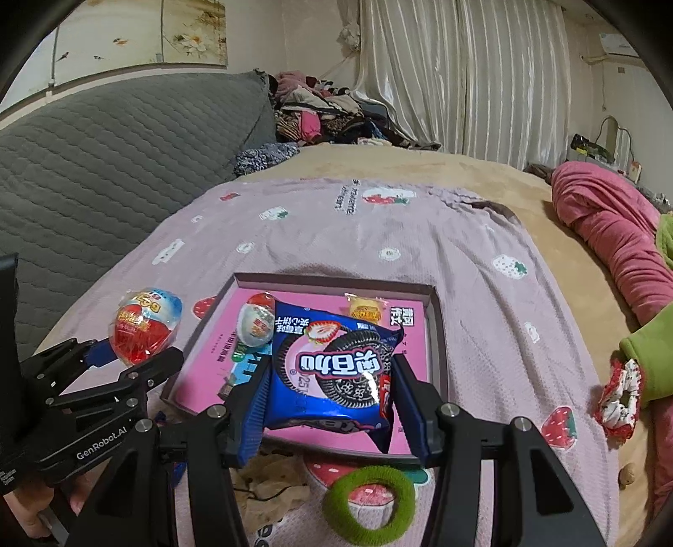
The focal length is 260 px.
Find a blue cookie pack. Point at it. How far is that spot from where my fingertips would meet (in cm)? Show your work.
Where the fingertips would meet: at (336, 365), depth ≈ 12.9 cm
Blue cookie pack: at (330, 378), depth ≈ 9.7 cm
Ahead = object depth - fingertip depth = 9.7 - 12.9 = -3.2 cm
Right of the fingertips ≈ -0.3 cm
Down from the fingertips ≈ -0.3 cm
Distance = √(ahead² + right² + down²) = √((-3.2)² + (-0.3)² + (-0.3)²) = 3.2 cm
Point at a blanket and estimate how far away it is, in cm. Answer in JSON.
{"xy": [517, 357], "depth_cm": 26.4}
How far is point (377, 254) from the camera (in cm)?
43.2
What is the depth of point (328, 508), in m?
0.167
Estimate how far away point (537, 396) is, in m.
0.218
